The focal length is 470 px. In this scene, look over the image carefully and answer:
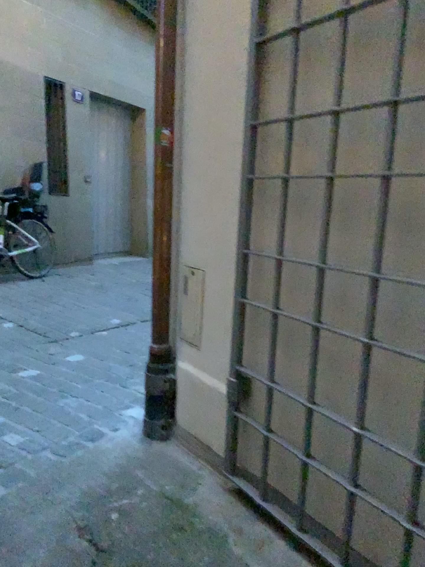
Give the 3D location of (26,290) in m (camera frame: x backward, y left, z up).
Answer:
(-4.76, 1.87, -0.13)

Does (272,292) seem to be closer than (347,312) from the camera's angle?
No

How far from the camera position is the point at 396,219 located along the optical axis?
3.47 ft

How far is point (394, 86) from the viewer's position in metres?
1.04

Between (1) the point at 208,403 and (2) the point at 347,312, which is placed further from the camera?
(1) the point at 208,403

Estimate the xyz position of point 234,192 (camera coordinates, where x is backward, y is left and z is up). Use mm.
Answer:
(-1537, -75, 275)

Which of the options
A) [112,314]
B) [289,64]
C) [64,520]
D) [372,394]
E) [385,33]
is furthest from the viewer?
[112,314]

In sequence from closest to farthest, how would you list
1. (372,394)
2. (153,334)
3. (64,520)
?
(372,394) < (64,520) < (153,334)

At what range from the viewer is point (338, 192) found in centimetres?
118

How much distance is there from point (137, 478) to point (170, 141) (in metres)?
1.19

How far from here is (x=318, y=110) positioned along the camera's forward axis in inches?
48.1

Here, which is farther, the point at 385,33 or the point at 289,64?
the point at 289,64

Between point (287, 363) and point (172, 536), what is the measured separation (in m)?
0.59

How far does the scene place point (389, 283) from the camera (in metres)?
1.09

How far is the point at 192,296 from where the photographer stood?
5.86ft

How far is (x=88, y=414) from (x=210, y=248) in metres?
0.97

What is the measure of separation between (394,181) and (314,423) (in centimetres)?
68

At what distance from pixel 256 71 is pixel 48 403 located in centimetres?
168

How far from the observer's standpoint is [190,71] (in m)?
1.71

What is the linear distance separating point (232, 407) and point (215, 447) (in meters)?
0.19

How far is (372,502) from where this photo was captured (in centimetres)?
116

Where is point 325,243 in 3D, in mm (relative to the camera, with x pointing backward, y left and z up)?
(-1218, -294, 87)

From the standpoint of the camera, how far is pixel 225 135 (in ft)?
5.11
